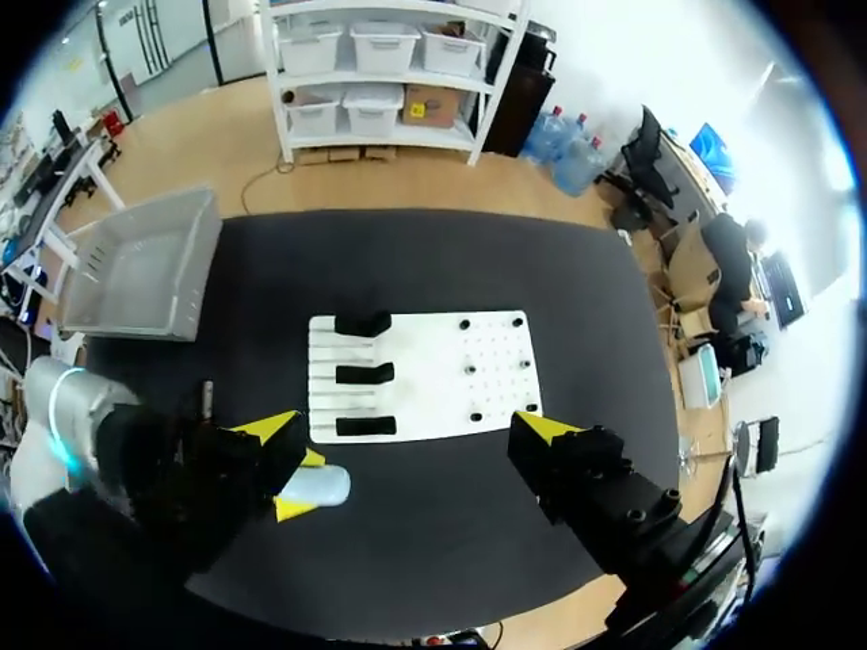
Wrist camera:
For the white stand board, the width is 16 centimeters.
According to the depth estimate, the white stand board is 36 centimeters from the camera.
